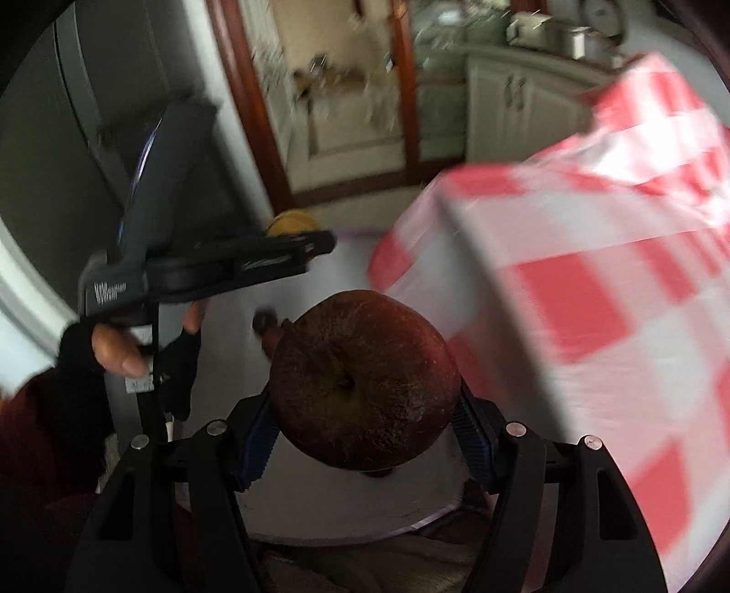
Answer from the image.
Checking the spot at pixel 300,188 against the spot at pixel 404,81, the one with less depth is the spot at pixel 404,81.
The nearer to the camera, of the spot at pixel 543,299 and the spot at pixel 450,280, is the spot at pixel 543,299.
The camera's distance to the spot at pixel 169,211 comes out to 4 inches.
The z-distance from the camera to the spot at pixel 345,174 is 64 inches.
